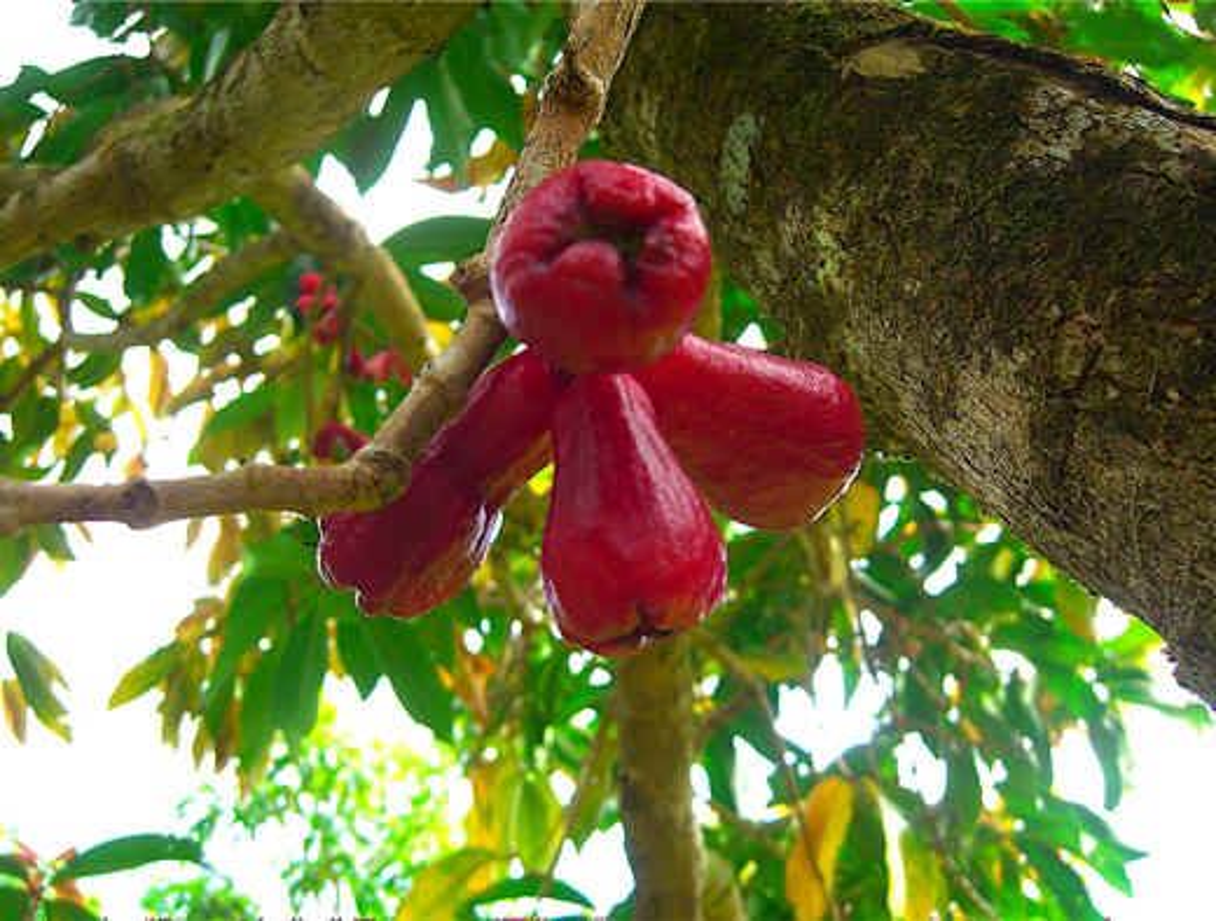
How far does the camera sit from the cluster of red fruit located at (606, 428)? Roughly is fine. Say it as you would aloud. twenty-one inches
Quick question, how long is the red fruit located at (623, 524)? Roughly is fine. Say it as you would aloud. three inches
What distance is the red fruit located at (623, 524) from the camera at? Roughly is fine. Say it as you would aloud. twenty-one inches
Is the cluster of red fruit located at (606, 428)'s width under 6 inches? yes
